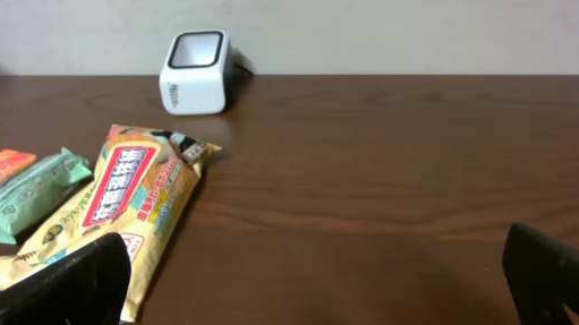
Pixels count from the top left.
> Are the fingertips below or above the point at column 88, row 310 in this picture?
Above.
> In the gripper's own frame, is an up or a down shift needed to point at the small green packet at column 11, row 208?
Down.
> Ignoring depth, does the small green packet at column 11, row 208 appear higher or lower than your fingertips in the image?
Higher.
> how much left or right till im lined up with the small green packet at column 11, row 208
Left: 262 millimetres.
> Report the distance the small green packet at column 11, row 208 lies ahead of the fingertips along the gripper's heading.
188 millimetres.
